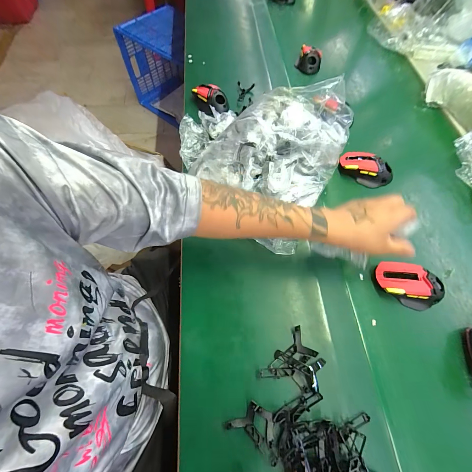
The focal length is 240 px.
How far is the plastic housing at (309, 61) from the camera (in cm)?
69.4
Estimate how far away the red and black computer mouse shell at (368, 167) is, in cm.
52.1
